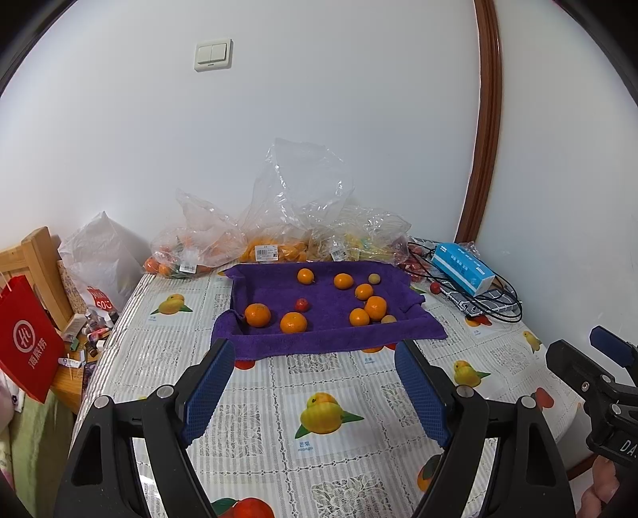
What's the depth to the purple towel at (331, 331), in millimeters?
349

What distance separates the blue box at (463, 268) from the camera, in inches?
19.9

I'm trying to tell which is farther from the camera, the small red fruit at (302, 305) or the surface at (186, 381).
small red fruit at (302, 305)

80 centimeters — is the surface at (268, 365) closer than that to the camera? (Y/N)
Y

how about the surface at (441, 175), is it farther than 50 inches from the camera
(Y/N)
N

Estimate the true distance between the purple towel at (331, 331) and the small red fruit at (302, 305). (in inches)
3.7

